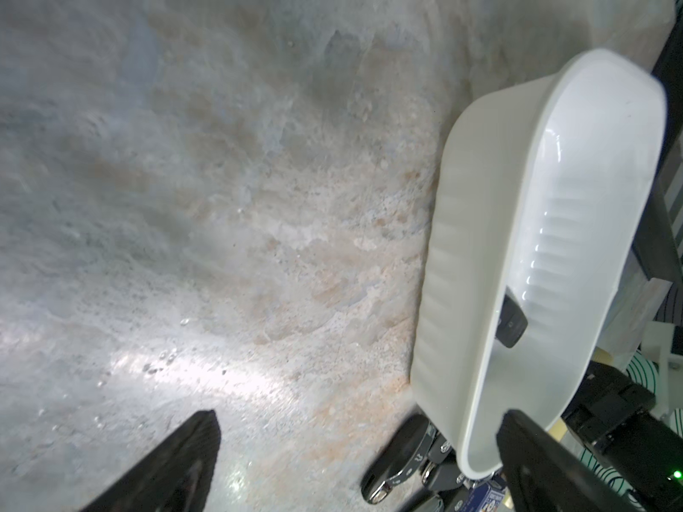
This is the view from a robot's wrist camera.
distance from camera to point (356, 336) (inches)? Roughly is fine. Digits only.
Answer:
7
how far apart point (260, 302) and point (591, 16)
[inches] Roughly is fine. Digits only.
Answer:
12
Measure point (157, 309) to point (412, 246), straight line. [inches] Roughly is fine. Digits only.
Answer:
6
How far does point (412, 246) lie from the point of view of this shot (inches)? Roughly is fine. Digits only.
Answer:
7
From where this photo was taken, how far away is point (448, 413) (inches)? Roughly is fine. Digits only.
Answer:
7
